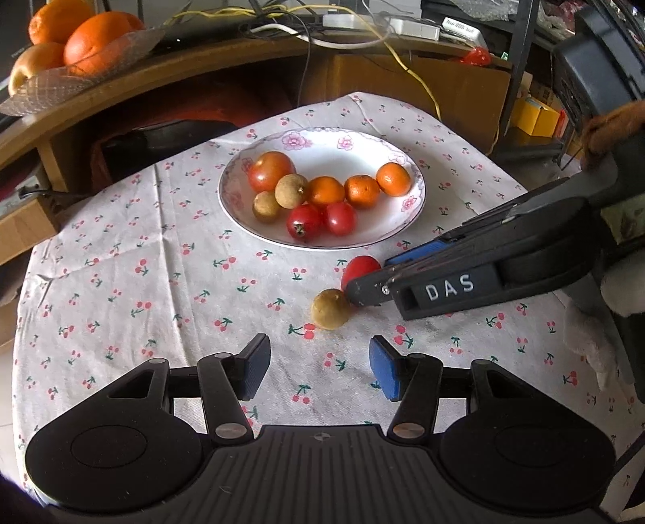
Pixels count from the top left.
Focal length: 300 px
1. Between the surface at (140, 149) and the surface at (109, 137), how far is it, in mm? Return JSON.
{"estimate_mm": 56}
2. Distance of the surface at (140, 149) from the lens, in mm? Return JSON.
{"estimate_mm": 355}
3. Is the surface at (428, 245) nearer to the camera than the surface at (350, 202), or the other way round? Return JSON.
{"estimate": "surface at (428, 245)"}
